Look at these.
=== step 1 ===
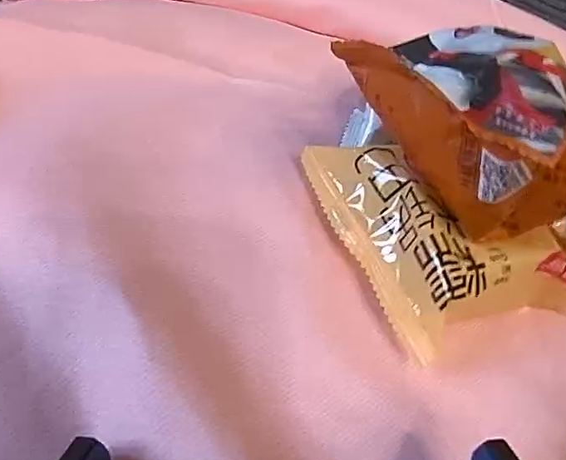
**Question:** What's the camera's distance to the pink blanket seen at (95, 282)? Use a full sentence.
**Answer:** Measured from the camera, the pink blanket seen at (95, 282) is 13cm away.

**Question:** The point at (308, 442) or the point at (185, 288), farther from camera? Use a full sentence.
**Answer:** As for the point at (308, 442) and the point at (185, 288), the farther away is the point at (185, 288).

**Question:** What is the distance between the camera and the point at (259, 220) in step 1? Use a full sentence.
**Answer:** The point at (259, 220) in step 1 sits 17cm from the camera.

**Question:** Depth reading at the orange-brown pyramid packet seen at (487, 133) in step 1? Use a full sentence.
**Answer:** In camera coordinates, the orange-brown pyramid packet seen at (487, 133) in step 1 has a depth of 10cm.

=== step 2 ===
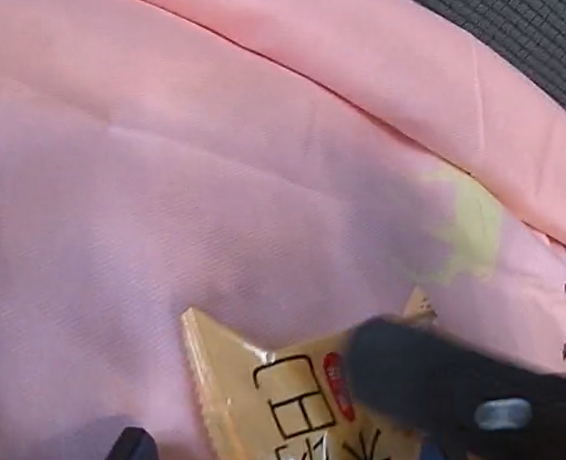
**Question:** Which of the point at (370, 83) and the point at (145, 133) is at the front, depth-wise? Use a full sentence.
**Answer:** Of the point at (370, 83) and the point at (145, 133), the lower depth value goes to the point at (145, 133).

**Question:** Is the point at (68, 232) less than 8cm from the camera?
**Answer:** No

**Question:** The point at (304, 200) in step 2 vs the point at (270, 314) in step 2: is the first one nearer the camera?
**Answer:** No

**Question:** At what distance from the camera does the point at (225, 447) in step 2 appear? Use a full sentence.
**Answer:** The point at (225, 447) in step 2 is at a depth of 11cm.

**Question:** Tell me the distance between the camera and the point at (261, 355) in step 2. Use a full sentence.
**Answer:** The distance between the lens and the point at (261, 355) in step 2 is 11cm.

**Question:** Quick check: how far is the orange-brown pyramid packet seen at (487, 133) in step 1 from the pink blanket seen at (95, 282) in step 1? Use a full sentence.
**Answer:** Taking depth into account, the orange-brown pyramid packet seen at (487, 133) in step 1 and the pink blanket seen at (95, 282) in step 1 are 11cm apart.

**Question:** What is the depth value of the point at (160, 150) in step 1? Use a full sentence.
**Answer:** Seen from the camera, the point at (160, 150) in step 1 lies at a depth of 18cm.

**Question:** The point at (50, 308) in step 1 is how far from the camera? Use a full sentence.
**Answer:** The distance from the camera to the point at (50, 308) in step 1 is 13cm.

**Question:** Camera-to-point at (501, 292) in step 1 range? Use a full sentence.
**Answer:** The distance from the camera to the point at (501, 292) in step 1 is 14cm.

